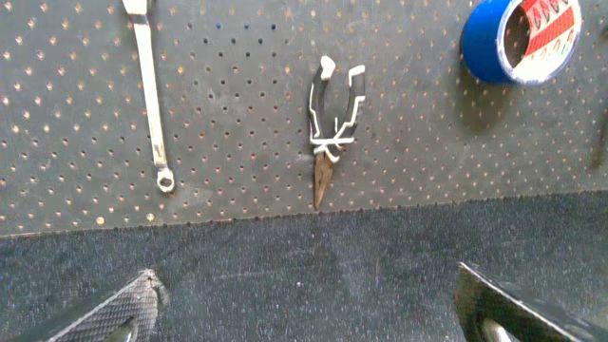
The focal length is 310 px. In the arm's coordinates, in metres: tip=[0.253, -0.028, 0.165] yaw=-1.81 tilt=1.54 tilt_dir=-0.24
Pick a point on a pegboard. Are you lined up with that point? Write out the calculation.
Pegboard: at (237, 113)
Going straight down, the gripper lands: below the image
Gap right in the image ≈ -0.076 m
Gap up in the image ≈ 0.236 m
Image right, in the arm's axes = (cos(yaw), sin(yaw)) = (cos(-1.81), sin(-1.81)) = (-0.237, -0.972)
Image up, in the arm's axes = (-sin(yaw), cos(yaw)) = (0.972, -0.237)
Move = gap right * image right + gap up * image up = -0.076 * (-0.237, -0.972) + 0.236 * (0.972, -0.237) = (0.247, 0.018) m
New position = tip + move = (0.253, -0.028) + (0.247, 0.018) = (0.500, -0.010) m
Distance to move = sqrt(0.247^2 + 0.018^2) = 0.248 m
Lined up (within 0.02 m)? 0.248 >= 0.02, so no
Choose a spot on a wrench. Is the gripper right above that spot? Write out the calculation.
Wrench: at (150, 95)
Going straight down, the gripper lands: below the image
Gap right in the image ≈ -0.155 m
Gap up in the image ≈ 0.214 m
Image right, in the arm's axes = (cos(yaw), sin(yaw)) = (cos(-1.81), sin(-1.81)) = (-0.237, -0.972)
Image up, in the arm's axes = (-sin(yaw), cos(yaw)) = (0.972, -0.237)
Move = gap right * image right + gap up * image up = -0.155 * (-0.237, -0.972) + 0.214 * (0.972, -0.237) = (0.245, 0.100) m
New position = tip + move = (0.253, -0.028) + (0.245, 0.100) = (0.498, 0.072) m
Distance to move = sqrt(0.245^2 + 0.100^2) = 0.265 m
Lined up (within 0.02 m)? 0.265 >= 0.02, so no
